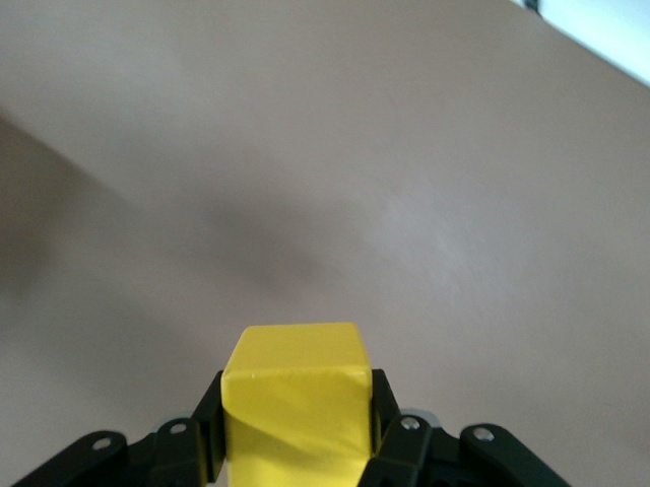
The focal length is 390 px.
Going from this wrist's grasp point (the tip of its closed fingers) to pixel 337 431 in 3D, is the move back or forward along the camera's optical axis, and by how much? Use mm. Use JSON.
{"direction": "back", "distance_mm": 33}

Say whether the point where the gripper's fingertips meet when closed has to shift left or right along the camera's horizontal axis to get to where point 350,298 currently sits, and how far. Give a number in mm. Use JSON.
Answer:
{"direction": "right", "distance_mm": 35}

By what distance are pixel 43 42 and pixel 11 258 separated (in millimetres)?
231

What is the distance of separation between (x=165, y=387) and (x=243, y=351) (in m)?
0.336

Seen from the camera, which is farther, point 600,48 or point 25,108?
point 25,108

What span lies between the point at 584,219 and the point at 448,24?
237 mm

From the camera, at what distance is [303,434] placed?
0.428 feet

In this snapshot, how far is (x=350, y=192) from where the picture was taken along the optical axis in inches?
15.82

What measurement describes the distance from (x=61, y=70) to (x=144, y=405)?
36.7cm

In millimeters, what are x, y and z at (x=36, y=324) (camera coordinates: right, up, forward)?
(-321, -87, 428)

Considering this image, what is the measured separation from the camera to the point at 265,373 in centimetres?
12.9

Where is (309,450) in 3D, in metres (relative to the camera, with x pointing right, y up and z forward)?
(-0.006, -0.069, 0.131)

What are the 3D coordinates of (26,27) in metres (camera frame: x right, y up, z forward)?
(-0.310, 0.224, 0.403)

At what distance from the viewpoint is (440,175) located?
15.60 inches

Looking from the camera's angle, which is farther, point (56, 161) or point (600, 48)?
point (56, 161)

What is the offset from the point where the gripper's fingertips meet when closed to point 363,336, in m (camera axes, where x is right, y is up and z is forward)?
(0.048, -0.036, 0.249)

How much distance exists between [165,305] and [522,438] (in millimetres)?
407

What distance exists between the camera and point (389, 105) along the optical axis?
1.289 ft

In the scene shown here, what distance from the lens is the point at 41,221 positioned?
418 millimetres

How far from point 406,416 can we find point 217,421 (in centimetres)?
6.3

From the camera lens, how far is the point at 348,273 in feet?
1.340

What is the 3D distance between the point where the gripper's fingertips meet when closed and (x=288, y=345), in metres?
0.026

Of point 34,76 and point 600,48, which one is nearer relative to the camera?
point 600,48

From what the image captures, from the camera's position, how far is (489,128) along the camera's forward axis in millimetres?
390

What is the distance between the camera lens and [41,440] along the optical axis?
439 mm
